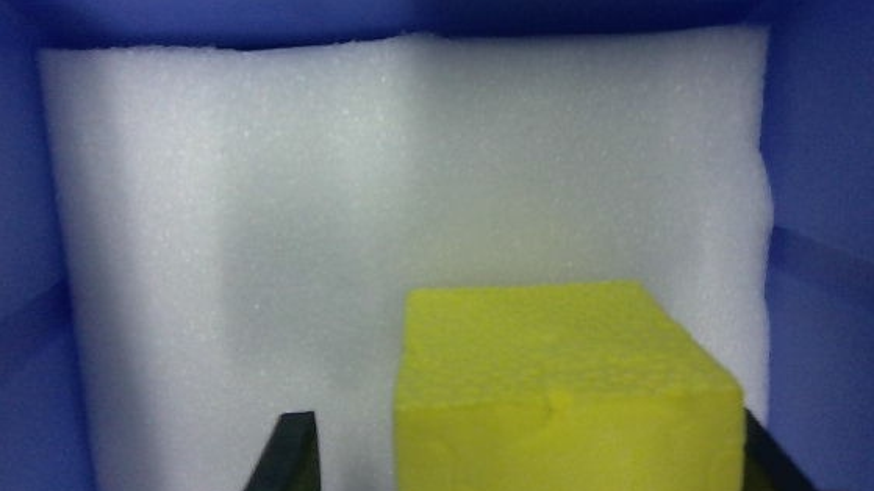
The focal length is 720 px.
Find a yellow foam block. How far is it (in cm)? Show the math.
Position in the image: (565, 418)
Edge pixels: (394, 415), (745, 415)
Apparent size = 745 - 394 = 351 px
Actual size ≈ 6.1 cm
Distance from the camera = focal length · actual size / apparent size = 720 · 6.1 / 351 = 12.5 cm
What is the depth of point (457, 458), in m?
0.121
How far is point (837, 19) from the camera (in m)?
0.155
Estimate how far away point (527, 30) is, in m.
0.175
